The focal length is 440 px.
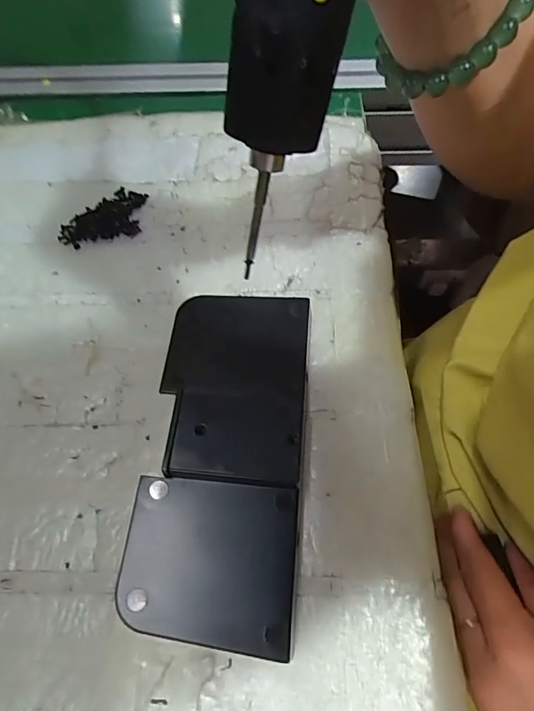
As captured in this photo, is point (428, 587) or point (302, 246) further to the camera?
point (302, 246)

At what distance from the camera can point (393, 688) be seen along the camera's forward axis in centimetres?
17.6

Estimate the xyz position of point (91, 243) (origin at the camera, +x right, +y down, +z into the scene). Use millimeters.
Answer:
(-116, -74, 290)

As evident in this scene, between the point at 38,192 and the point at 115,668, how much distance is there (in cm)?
29.5

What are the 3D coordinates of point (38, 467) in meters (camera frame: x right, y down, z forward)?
(-0.115, 0.057, 0.222)

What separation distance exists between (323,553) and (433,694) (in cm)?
6.6

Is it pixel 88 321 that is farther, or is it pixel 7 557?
pixel 88 321

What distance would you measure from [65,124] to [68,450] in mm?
261

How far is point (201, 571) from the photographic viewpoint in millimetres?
182

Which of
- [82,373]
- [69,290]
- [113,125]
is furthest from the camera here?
[113,125]

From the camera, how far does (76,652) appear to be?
0.186 meters

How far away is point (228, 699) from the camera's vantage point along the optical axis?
178mm

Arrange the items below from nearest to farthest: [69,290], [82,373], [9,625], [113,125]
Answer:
[9,625], [82,373], [69,290], [113,125]

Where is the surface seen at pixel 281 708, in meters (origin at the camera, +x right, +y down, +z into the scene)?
(0.006, 0.141, 0.176)

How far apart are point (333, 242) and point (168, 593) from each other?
8.48 inches

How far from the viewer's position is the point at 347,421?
0.751ft

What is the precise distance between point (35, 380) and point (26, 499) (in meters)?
0.066

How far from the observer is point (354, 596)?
193mm

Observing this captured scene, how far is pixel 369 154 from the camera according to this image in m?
0.325

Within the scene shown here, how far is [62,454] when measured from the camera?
22.5 cm

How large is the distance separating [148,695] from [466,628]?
0.147 meters

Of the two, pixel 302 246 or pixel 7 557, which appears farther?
pixel 302 246

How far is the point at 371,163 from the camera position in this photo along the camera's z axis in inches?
12.67
